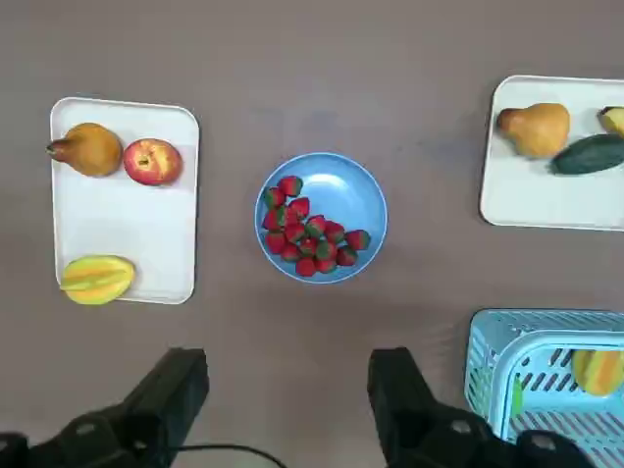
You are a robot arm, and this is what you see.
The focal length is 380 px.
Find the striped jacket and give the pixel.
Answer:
not found
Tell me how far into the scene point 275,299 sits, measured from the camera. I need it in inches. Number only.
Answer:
24.3
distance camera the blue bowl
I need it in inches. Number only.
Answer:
22.9
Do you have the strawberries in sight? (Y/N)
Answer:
Y
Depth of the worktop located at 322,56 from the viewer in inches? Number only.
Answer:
21.7
